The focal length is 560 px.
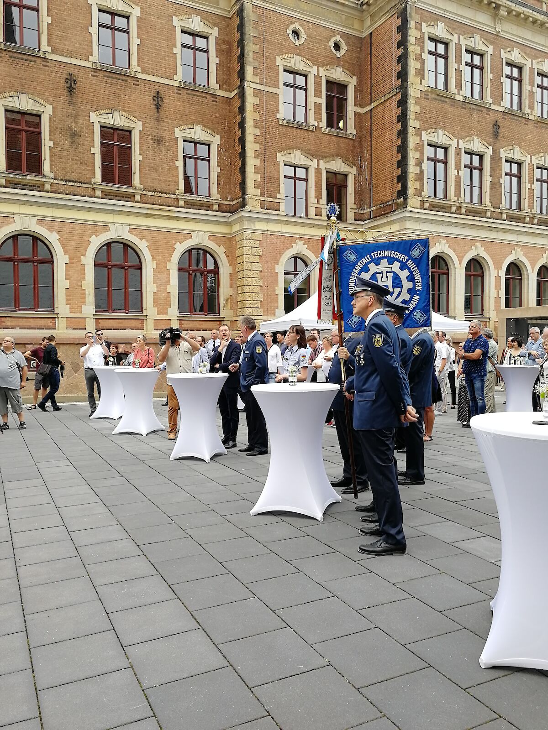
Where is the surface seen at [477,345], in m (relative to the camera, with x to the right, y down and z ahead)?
(3.68, -0.35, 10.09)

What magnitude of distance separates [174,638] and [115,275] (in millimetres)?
17244

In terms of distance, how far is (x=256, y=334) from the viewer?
8109mm

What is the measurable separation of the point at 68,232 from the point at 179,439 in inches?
498

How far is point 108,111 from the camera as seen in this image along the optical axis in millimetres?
18516

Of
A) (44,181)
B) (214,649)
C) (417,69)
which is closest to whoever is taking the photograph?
(214,649)

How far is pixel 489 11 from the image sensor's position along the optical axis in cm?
2317

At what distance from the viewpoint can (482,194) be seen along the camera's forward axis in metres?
23.7

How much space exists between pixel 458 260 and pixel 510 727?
22.6m

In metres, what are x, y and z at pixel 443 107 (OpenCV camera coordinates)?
(6.72, -10.23, 22.20)

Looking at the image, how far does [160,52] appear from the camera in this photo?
19.3 metres

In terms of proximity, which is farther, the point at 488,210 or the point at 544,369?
the point at 488,210

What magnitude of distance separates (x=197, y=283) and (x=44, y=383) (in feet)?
25.3

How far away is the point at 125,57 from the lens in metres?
18.9

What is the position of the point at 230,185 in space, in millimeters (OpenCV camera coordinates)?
(-1618, -6722, 20953)

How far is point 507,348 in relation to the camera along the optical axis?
538 inches

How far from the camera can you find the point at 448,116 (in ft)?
73.5

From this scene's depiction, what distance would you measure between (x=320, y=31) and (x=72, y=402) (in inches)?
664

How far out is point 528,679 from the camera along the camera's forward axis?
2.60 metres

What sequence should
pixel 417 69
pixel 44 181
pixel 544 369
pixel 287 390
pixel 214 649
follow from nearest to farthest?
1. pixel 214 649
2. pixel 287 390
3. pixel 544 369
4. pixel 44 181
5. pixel 417 69

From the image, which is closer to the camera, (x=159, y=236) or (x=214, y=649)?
(x=214, y=649)

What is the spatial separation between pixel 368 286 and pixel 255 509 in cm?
231
